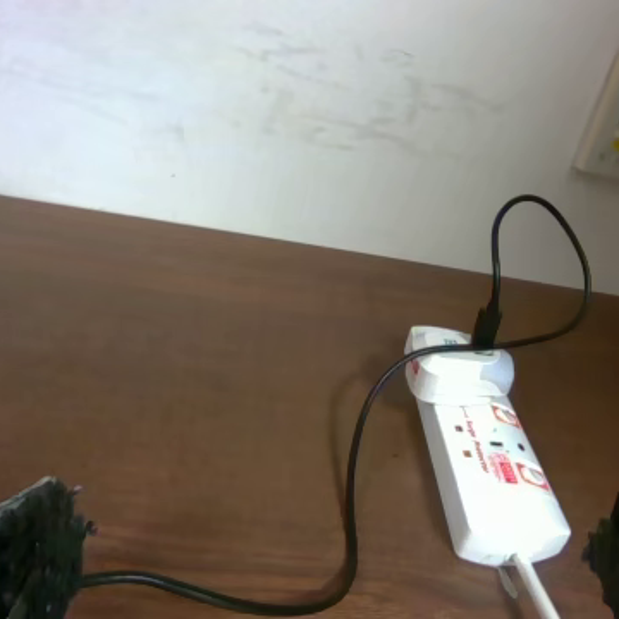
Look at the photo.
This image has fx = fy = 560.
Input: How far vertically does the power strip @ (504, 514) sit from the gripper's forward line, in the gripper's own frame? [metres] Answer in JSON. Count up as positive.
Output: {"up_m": -0.157}
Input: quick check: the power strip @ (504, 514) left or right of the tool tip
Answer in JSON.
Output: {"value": "right"}
